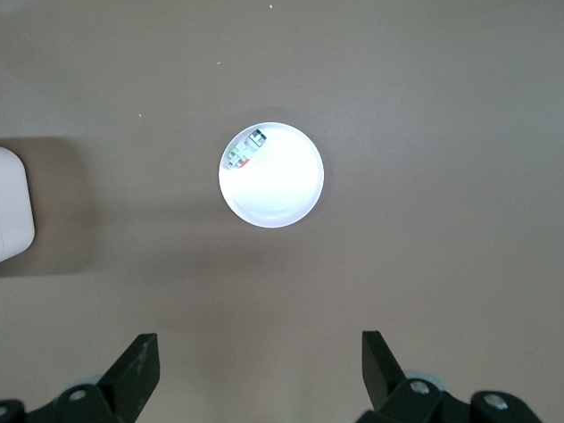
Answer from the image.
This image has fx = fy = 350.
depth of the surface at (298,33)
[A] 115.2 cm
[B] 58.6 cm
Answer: B
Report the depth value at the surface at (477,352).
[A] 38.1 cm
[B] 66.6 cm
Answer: B
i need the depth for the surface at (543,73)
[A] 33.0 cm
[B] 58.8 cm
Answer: B
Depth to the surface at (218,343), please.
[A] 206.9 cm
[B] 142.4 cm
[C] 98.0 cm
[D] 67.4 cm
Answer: D
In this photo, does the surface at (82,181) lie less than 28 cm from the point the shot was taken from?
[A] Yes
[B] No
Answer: B
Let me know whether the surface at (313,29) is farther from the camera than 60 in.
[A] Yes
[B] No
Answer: B
